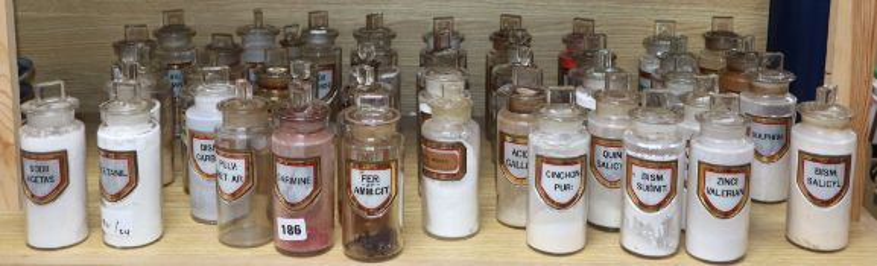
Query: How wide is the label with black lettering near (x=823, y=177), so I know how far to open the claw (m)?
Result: Roughly 0.05 meters.
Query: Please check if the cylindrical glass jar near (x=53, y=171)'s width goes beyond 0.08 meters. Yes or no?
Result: no
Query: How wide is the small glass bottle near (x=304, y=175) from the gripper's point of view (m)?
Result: About 0.05 meters.
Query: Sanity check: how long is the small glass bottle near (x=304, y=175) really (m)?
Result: around 0.16 meters
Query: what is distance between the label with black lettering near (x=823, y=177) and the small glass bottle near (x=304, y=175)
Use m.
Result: Roughly 0.50 meters.
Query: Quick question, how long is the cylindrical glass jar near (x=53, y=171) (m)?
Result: Approximately 0.16 meters.
